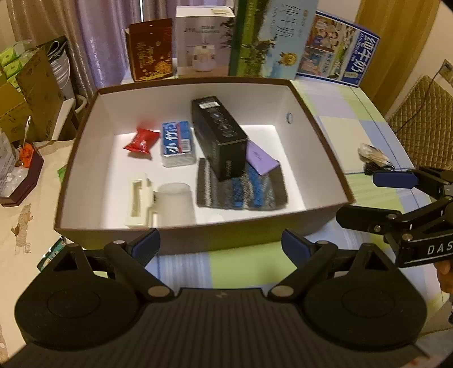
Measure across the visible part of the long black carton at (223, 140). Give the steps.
True size ≈ 14.6 cm
Opposite edges: (203, 97), (240, 176)
Size in pixels = √((240 − 203)² + (176 − 97)²) = 87 px
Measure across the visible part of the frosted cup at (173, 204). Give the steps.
True size ≈ 6.0 cm
Opposite edges: (154, 207), (193, 202)
Size in pixels = √((193 − 154)² + (207 − 202)²) = 39 px
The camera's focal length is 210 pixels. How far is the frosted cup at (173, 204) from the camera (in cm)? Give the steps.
Distance = focal length × true size / size in pixels = 210 × 6.0 / 39 = 32.3 cm
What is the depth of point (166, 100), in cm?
34.3
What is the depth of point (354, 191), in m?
0.37
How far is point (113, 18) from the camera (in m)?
0.94
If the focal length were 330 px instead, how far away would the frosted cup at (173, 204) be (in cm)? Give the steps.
Distance = focal length × true size / size in pixels = 330 × 6.0 / 39 = 50.8 cm
